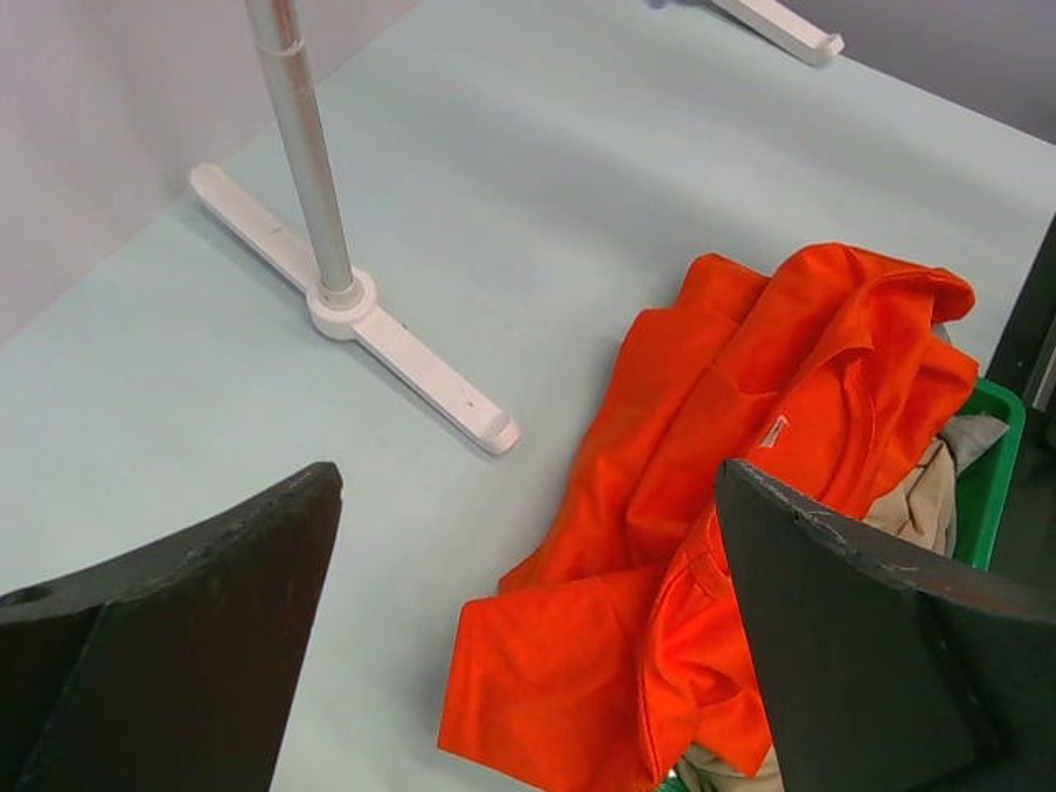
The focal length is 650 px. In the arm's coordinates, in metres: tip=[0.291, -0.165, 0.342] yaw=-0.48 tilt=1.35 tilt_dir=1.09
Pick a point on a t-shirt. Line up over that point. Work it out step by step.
T-shirt: pixel (776, 446)
Spot straight below the gripper: (534, 629)
Offset right in the picture ≈ 0.149 m
Offset up in the picture ≈ 0.103 m
Picture right, in the arm's axes = (cos(yaw), sin(yaw)) = (cos(-0.48), sin(-0.48)) = (0.887, -0.462)
Picture up, in the arm's axes = (-sin(yaw), cos(yaw)) = (0.462, 0.887)
Move = offset right × picture right + offset up × picture up = 0.149 × (0.887, -0.462) + 0.103 × (0.462, 0.887) = (0.180, 0.023) m
Goal = tip + move = (0.291, -0.165) + (0.180, 0.023) = (0.471, -0.142) m
Length of the move = √(0.180² + 0.023²) = 0.181 m
Lined up to begin with (within 0.02 m)? 0.181 ≥ 0.02, so no
